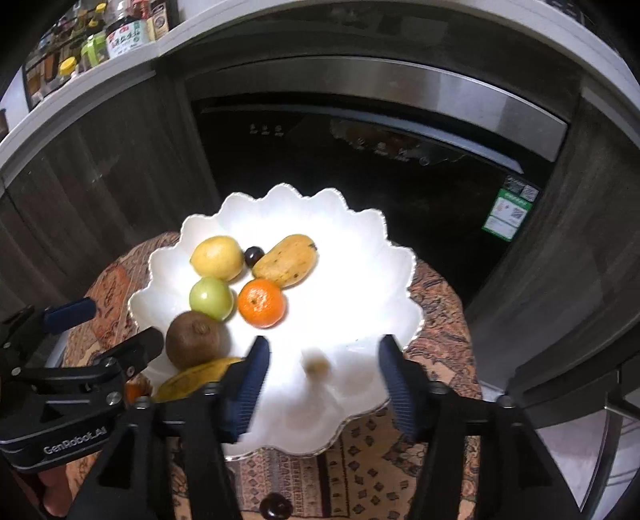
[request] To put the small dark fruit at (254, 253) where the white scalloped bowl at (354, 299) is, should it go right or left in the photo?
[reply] right
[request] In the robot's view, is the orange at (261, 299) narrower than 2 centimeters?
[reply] no
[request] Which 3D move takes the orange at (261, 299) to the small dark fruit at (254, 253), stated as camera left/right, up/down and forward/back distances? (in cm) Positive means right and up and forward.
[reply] -2.0, 4.6, 4.8
